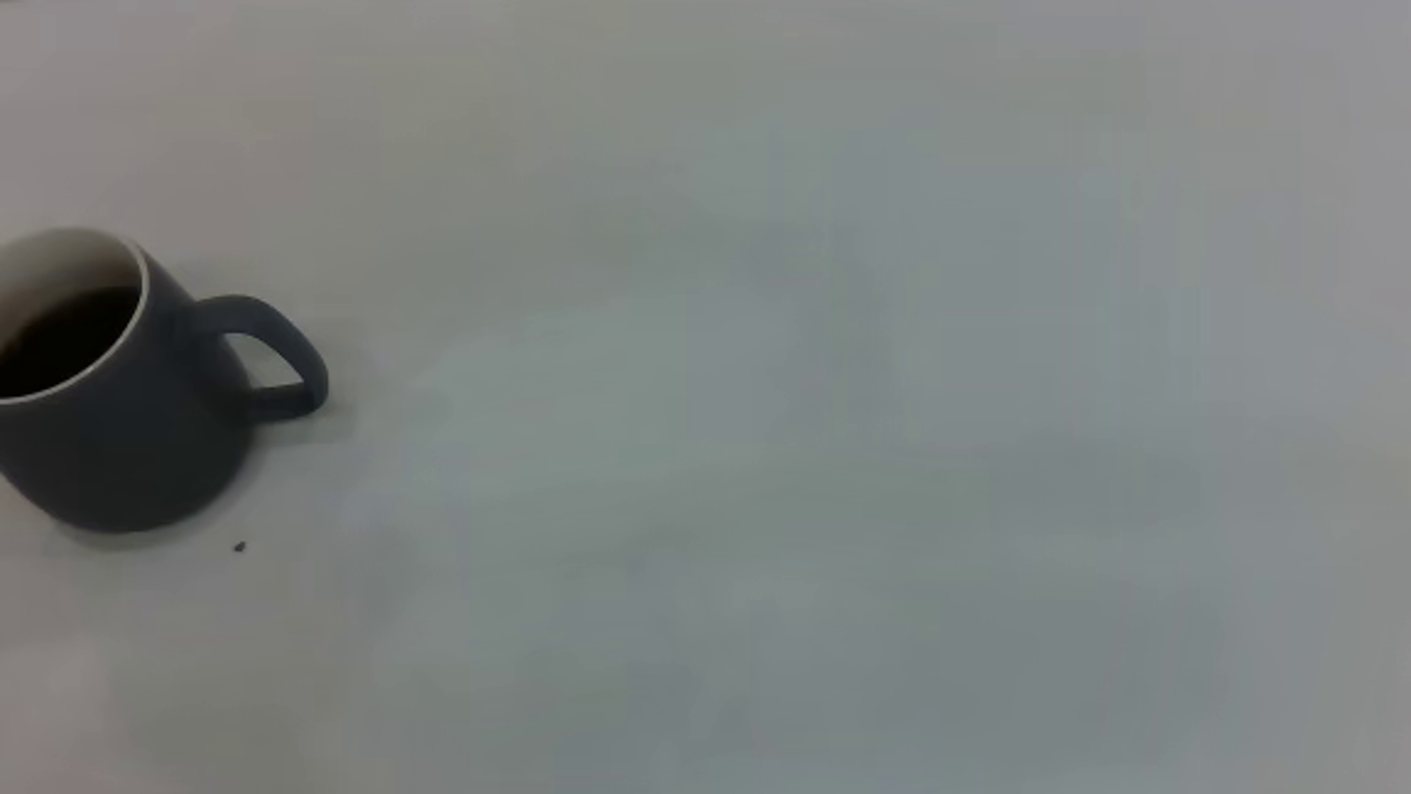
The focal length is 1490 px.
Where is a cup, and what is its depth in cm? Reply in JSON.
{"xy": [111, 403], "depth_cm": 50.7}
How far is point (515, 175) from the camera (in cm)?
63.6
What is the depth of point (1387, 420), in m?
0.549
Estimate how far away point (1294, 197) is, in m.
0.601
